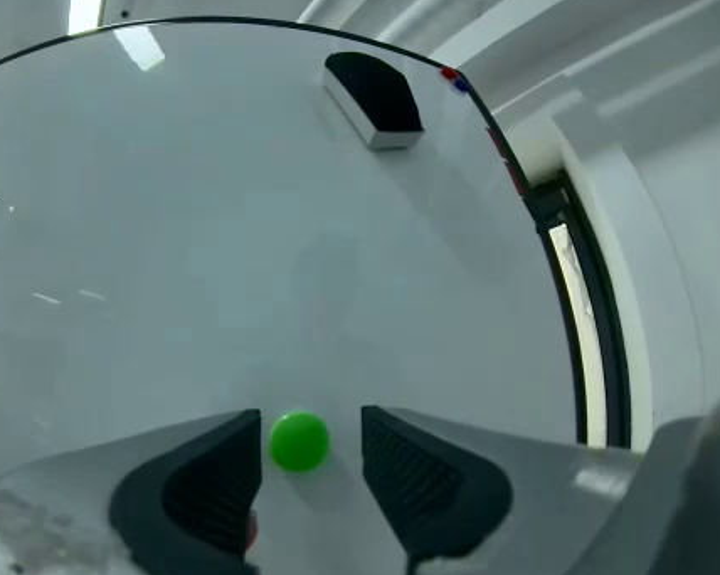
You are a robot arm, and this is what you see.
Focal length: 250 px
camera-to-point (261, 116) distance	16.8 centimeters
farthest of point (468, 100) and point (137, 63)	Point (468, 100)
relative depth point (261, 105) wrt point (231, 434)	10.3 centimeters
